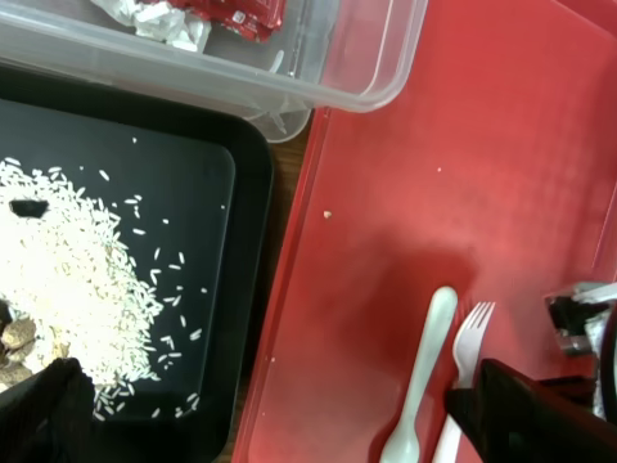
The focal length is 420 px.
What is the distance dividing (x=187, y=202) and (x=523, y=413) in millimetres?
192

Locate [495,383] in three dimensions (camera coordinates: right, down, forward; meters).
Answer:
(0.039, 0.032, 0.089)

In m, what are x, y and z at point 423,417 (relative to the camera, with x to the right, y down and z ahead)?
(0.085, 0.139, 0.315)

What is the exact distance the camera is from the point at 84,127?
204 mm

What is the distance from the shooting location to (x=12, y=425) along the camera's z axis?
0.07 meters

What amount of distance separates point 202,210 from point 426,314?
17.6 centimetres

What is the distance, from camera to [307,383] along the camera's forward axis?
0.901ft

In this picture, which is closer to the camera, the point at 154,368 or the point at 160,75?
the point at 160,75

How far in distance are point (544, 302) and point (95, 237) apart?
33.9 cm

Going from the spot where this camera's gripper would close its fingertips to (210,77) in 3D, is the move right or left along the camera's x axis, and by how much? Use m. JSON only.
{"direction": "left", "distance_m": 0.027}

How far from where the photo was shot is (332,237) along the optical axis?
26.7 cm

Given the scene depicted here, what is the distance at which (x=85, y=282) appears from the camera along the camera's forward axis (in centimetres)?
20.8

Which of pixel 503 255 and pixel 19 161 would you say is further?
pixel 503 255

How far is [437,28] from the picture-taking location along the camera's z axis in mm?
278

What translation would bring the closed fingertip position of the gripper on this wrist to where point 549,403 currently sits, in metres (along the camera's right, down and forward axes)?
(0.048, -0.005, -0.022)

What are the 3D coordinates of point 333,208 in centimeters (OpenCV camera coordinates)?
(1.5, -1.4, 26.4)

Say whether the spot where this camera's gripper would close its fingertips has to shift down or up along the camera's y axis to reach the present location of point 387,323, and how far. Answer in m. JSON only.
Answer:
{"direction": "down", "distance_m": 0.030}

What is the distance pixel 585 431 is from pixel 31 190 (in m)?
0.23

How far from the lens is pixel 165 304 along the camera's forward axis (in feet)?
0.76

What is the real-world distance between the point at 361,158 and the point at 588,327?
16.1 centimetres

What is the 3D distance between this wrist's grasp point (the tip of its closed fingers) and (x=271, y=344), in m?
0.17

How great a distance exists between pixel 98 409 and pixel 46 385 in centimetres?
17.7

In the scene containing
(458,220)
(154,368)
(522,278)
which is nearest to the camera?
(154,368)

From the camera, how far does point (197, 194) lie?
231 mm

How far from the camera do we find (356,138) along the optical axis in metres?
0.27

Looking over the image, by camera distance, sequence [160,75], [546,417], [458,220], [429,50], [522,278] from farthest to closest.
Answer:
[522,278] → [458,220] → [429,50] → [160,75] → [546,417]

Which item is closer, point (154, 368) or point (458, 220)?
point (154, 368)
